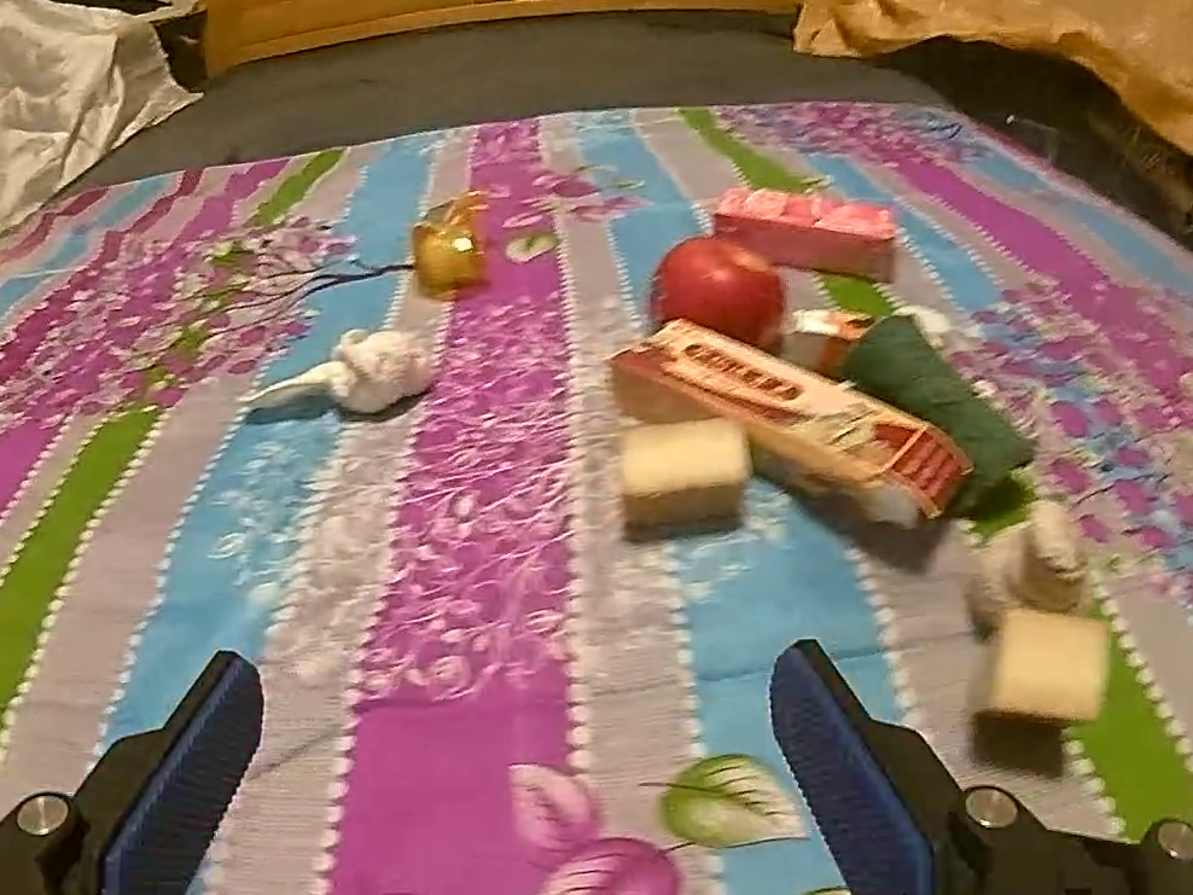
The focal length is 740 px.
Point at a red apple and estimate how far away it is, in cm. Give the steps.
Position in the image: (716, 284)
Edge pixels: (654, 273), (783, 302)
Apparent size = sqrt((783 - 654)**2 + (302 - 273)**2) = 132 px
True size ~ 7.2 cm
Distance from the camera = focal length * true size / apparent size = 740 * 7.2 / 132 = 40.4 cm
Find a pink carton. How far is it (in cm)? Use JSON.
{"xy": [790, 230], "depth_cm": 48.1}
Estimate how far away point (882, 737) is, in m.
0.084
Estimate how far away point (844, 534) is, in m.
0.286
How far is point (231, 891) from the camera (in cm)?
19.2
